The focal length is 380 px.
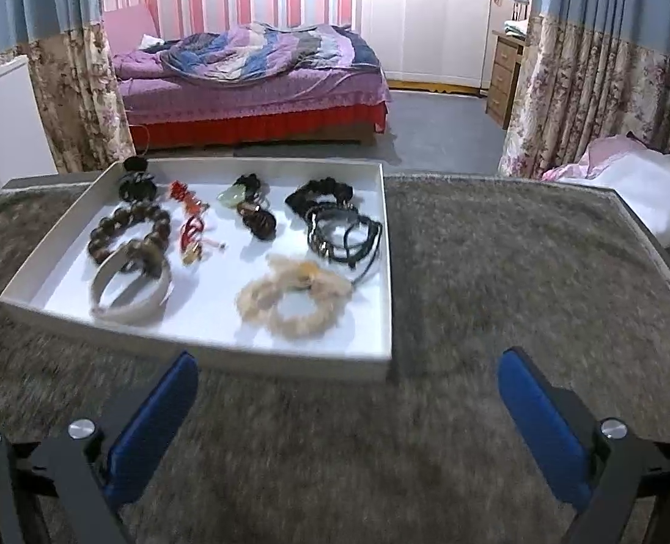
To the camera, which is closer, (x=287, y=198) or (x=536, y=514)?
(x=536, y=514)

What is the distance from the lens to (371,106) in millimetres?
2023

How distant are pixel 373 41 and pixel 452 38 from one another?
0.755 metres

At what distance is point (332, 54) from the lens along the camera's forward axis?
197.8 cm

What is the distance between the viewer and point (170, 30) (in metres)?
3.218

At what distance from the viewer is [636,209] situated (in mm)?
971

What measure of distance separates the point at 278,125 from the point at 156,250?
6.622 ft

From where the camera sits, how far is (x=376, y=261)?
32.7 centimetres

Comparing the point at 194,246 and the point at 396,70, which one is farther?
the point at 396,70

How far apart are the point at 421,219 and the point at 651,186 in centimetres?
117.7

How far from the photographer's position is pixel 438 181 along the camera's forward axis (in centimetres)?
43.2

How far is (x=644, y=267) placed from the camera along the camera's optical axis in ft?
1.044

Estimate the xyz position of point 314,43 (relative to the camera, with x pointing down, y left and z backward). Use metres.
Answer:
(-1.538, 0.149, -2.209)

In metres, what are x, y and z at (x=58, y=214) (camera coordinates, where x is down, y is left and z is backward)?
(-0.064, 0.350, -0.379)

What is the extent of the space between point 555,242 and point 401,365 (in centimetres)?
23.1

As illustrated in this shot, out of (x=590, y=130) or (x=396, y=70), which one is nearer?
(x=590, y=130)

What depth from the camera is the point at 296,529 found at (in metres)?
0.171

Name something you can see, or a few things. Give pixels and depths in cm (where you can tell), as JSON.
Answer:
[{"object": "brown bead bracelet", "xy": [128, 231]}, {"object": "white-strap watch", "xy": [131, 283], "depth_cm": 30.1}, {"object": "white shallow tray", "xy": [40, 268], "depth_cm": 28.6}, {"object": "cream scrunchie", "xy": [293, 299], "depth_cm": 29.5}]
